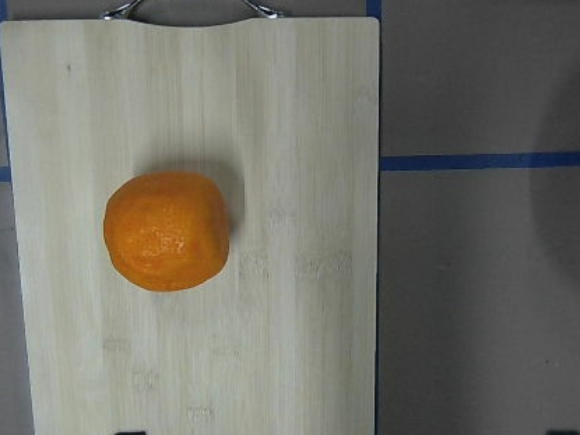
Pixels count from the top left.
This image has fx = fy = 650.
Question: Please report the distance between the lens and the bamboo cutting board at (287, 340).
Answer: Approximately 45 cm.

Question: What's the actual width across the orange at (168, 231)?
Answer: I'd say 7 cm.

